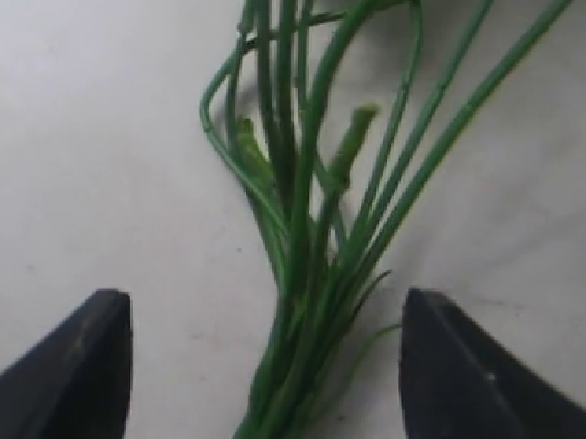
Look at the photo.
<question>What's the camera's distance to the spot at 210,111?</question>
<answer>About 20.2 cm</answer>
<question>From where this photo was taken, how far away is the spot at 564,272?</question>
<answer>About 20.6 cm</answer>
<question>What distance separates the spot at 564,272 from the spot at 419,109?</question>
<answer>About 6.4 cm</answer>
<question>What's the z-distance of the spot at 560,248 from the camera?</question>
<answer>About 20.7 cm</answer>
